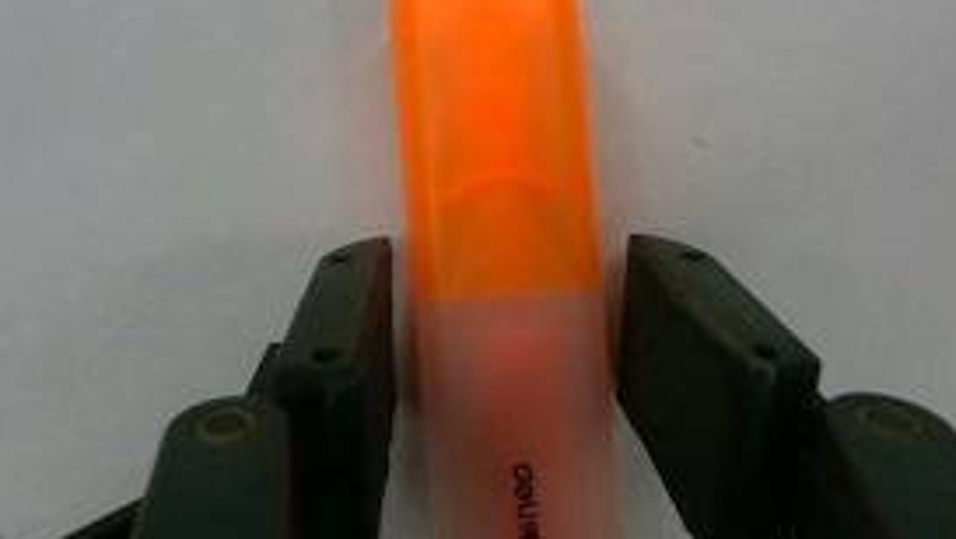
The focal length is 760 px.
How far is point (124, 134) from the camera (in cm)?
11.2
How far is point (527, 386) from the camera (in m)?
0.098
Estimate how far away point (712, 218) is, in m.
0.113
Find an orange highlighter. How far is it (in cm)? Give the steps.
Pixel: (488, 50)
Endpoints: (418, 330), (600, 315)
Size in the image = √((600 - 418)² + (330 - 315)²) = 183 px
Actual size ≈ 2.4 cm
Depth = focal length · actual size / size in the image = 760 · 2.4 / 183 = 10.0 cm
